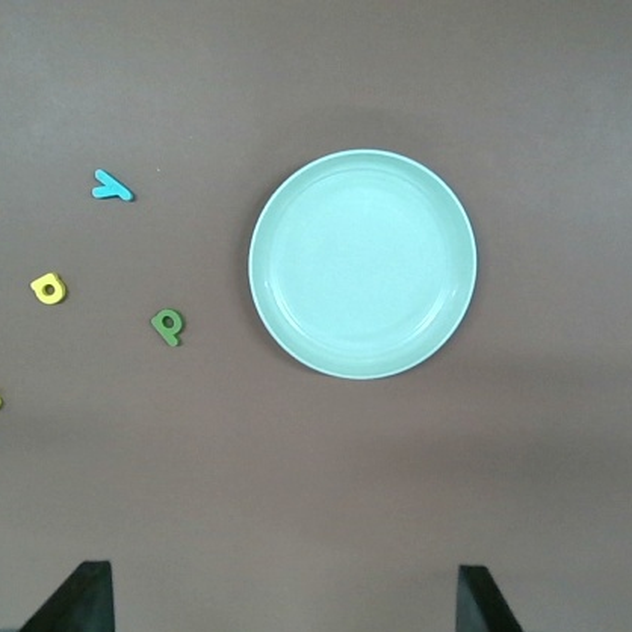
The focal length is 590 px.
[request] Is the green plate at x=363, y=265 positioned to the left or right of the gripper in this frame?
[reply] With the gripper as reference, the green plate sits to the right.
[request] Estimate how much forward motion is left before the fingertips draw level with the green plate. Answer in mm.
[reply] Depth-wise, along the approach, the green plate lies in front of the fingers by 379 mm.
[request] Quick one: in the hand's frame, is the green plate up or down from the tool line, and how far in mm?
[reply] In end-effector coordinates, the vertical delta from the gripper's pointing axis to the green plate is 107 mm up.
